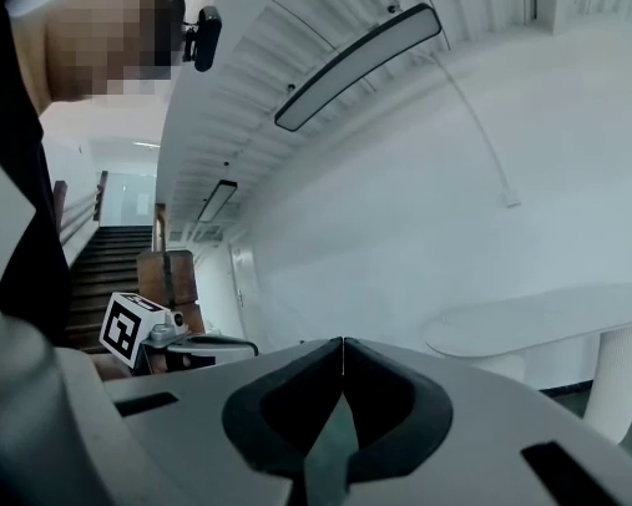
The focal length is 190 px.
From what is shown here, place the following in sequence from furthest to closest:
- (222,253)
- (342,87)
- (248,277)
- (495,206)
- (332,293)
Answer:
1. (222,253)
2. (248,277)
3. (332,293)
4. (342,87)
5. (495,206)

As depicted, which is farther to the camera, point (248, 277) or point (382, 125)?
point (248, 277)

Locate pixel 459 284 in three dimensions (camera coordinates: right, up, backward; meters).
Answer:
(0.934, -0.216, -1.013)

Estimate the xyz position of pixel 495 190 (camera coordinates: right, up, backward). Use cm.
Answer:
(108.1, 39.4, -80.6)

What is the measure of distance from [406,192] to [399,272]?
61.3 centimetres

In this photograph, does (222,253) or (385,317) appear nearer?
(385,317)

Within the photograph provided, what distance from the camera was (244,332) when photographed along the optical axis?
3814 millimetres

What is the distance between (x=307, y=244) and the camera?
2.115m

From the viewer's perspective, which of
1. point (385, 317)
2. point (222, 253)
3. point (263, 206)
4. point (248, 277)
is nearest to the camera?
point (385, 317)

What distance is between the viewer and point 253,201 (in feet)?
10.154

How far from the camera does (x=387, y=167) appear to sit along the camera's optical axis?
1358 millimetres

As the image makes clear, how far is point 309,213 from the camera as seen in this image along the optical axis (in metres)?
2.065

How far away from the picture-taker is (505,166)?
738 millimetres

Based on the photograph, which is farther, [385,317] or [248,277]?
[248,277]

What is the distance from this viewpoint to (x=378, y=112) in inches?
53.78

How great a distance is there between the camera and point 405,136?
121.1 cm

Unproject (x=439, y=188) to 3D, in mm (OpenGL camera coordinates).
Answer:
(830, 446, -1074)

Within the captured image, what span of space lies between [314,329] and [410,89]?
257.6 centimetres

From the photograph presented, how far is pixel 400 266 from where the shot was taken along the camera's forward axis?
132.7 cm

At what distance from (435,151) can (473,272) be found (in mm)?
881

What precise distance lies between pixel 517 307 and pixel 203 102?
8.936ft

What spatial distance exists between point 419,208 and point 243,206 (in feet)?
10.164

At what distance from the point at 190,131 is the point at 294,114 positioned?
3.857 ft
